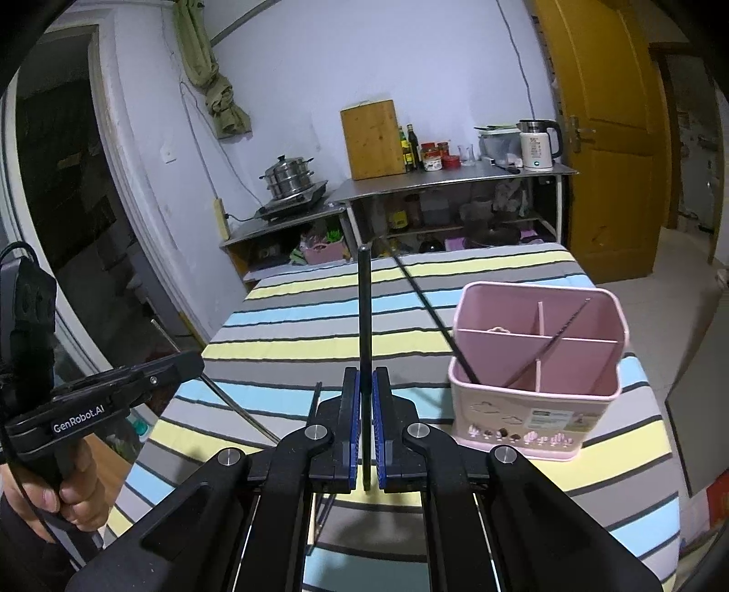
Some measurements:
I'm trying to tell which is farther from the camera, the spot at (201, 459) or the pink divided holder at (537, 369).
spot at (201, 459)
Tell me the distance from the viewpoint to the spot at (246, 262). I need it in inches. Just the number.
61.1
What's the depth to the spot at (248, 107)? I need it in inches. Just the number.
52.8
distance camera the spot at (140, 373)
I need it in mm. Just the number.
122
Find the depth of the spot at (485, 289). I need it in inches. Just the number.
9.6
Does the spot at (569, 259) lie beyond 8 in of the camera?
yep
